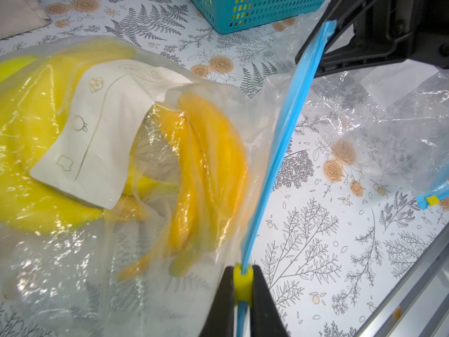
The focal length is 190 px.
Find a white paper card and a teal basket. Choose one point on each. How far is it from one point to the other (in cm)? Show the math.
White paper card: at (74, 157), depth ~ 16.1 cm
Teal basket: at (231, 16), depth ~ 32.2 cm
Offset across the image ~ 26.4 cm
Depth offset = 32.2 - 16.1 = 16.1 cm
Total distance = sqrt(offset across the image**2 + depth offset**2) = sqrt(26.4**2 + 16.1**2) = 30.9 cm
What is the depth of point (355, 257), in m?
0.223
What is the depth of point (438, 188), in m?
0.212
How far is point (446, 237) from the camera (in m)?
0.257
